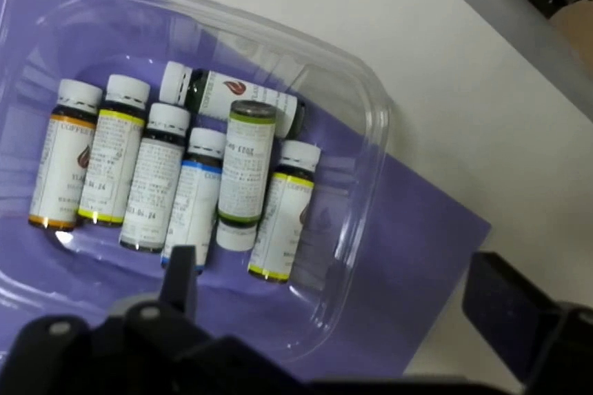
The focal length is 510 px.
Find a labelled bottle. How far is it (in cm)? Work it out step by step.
Pixel: (69, 125)
Edges: (50, 228), (80, 82)
Span in the image = sqrt((80 - 50)^2 + (228 - 82)^2) = 149 px
True span: about 7.7 cm
Distance from the camera = focal length * true span / span in the image = 510 * 7.7 / 149 = 26.4 cm
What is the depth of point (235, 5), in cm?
28.9
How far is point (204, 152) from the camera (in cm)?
26.9
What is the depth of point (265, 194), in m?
0.273
